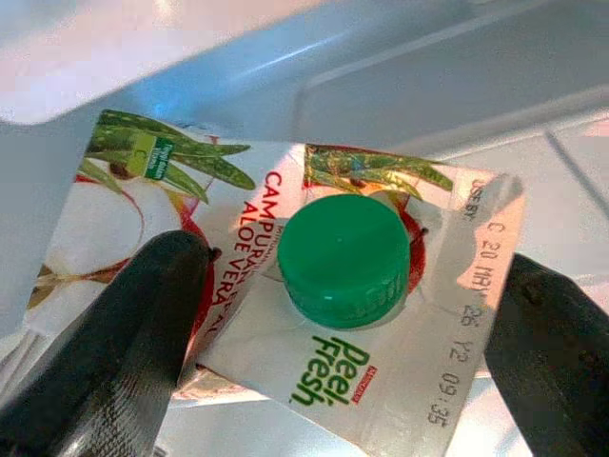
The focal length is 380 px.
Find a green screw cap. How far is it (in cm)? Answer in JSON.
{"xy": [343, 256], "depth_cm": 7.3}
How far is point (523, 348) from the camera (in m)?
0.074
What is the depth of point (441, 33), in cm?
25.9
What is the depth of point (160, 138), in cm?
11.8
